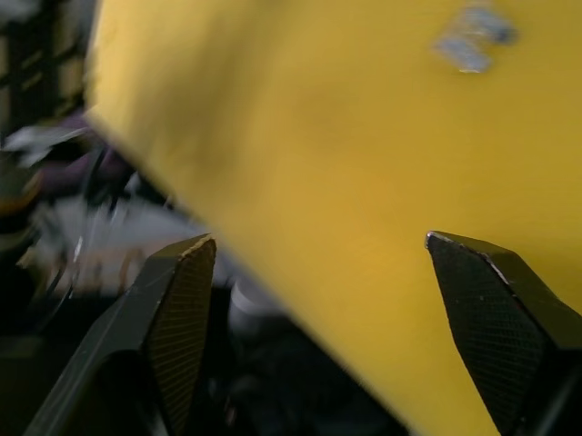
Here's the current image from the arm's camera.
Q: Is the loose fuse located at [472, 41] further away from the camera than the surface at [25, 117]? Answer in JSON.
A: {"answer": false}
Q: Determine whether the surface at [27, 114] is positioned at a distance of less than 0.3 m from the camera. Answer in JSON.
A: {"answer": true}
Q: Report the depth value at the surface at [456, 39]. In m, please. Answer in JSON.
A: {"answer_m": 0.120}
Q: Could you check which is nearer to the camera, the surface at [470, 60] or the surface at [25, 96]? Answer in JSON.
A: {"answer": "surface at [470, 60]"}
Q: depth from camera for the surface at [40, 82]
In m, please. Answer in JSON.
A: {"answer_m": 0.191}
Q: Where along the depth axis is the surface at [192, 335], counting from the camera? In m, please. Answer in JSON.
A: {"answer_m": 0.077}
